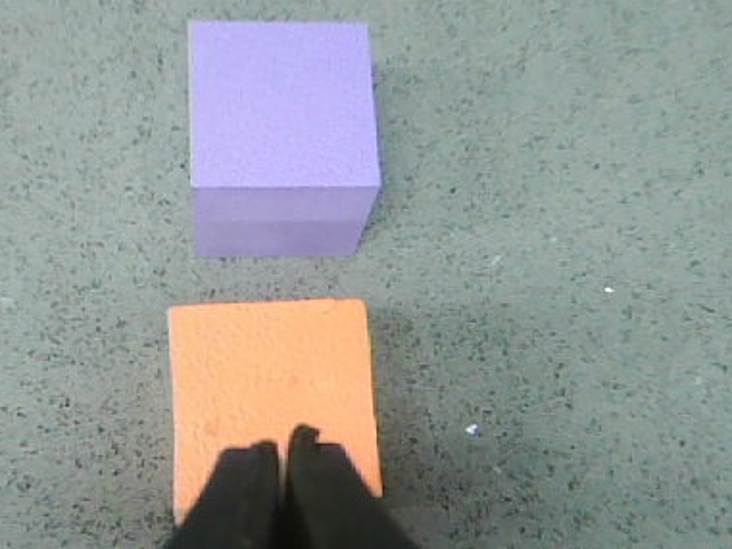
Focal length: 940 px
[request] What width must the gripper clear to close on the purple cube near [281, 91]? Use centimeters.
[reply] 5.9cm
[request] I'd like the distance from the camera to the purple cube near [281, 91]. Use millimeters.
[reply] 307mm
